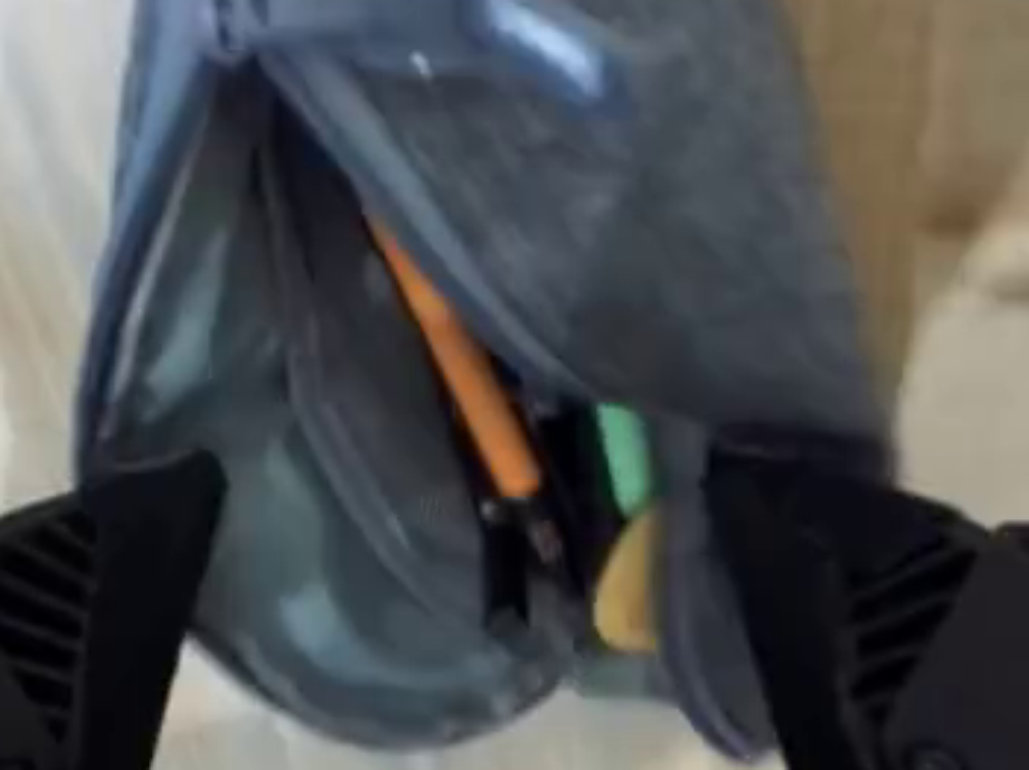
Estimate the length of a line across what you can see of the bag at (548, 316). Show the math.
True size ≈ 13.1 cm
Opposite edges: (95, 302), (856, 326)
Apparent size = √((856 − 95)² + (326 − 302)²) = 761 px
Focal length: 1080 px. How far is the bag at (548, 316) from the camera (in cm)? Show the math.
Depth = focal length × true size ÷ apparent size = 1080 × 13.1 ÷ 761 = 18.6 cm
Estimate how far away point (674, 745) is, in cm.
31.1
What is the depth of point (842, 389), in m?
0.188
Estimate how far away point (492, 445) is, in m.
0.221
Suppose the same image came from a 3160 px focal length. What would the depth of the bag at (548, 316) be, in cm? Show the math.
Depth = focal length × true size ÷ apparent size = 3160 × 13.1 ÷ 761 = 54.4 cm
